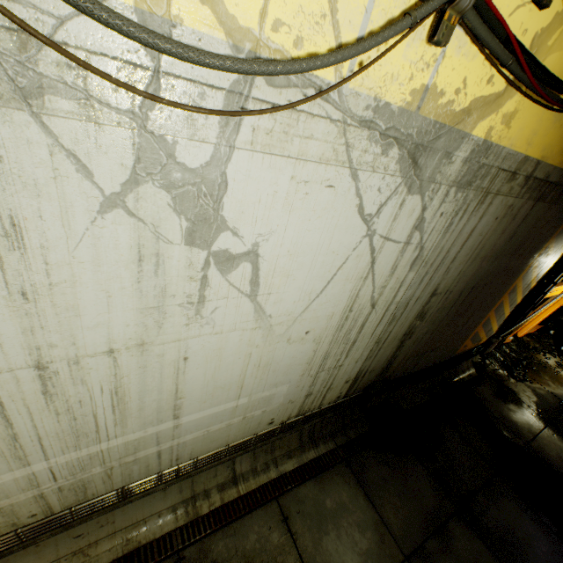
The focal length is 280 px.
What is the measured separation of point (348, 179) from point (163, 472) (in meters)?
4.10

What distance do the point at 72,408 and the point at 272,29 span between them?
3014mm

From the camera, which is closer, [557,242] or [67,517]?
[67,517]

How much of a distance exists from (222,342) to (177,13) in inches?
91.0

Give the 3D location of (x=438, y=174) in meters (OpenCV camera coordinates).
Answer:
(1.55, -1.06, 2.78)

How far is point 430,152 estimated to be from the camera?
2.55m

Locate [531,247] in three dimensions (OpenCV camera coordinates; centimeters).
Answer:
(471, -64, 530)

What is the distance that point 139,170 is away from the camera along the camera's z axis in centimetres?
155

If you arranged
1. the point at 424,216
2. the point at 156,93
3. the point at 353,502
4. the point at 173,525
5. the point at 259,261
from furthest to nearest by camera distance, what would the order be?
the point at 353,502 > the point at 173,525 > the point at 424,216 > the point at 259,261 > the point at 156,93

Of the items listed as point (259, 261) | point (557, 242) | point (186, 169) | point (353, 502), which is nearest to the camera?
point (186, 169)

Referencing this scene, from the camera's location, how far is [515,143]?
3098mm

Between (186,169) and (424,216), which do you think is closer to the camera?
(186,169)

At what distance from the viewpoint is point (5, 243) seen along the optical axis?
4.80 feet

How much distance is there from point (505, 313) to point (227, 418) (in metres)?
7.49

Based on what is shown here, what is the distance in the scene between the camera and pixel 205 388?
3020 mm

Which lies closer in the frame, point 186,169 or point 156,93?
point 156,93

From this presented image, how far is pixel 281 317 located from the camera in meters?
2.92

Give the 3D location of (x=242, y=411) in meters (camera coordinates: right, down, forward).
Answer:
(-0.51, 1.70, 3.70)

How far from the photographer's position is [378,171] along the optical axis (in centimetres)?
238

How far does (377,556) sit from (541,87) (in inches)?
244

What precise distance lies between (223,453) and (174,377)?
7.07 feet

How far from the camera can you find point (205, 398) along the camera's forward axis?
3.13 m

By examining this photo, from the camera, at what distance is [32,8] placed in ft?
3.53
